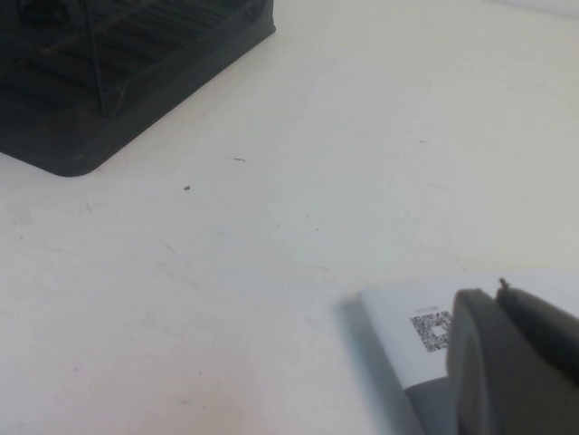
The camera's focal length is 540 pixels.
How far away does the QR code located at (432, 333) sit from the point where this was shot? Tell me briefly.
The QR code located at (432, 333) appears at a camera distance of 252 mm.
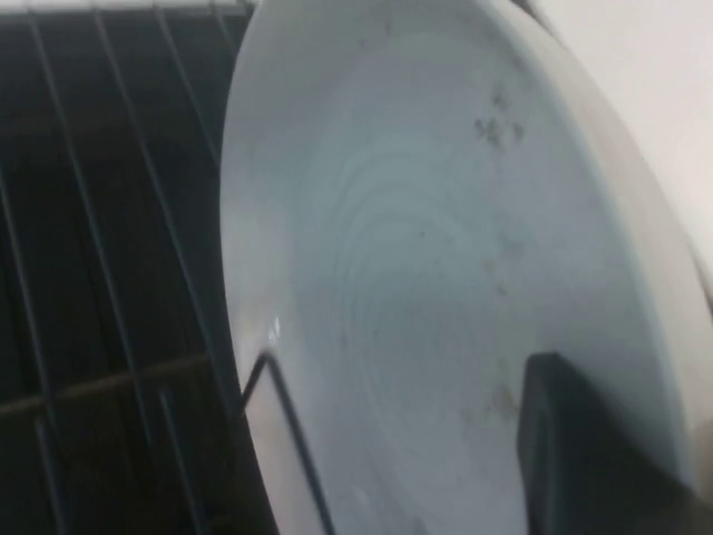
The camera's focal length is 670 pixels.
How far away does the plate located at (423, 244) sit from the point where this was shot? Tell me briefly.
The plate located at (423, 244) appears at a camera distance of 166 mm.
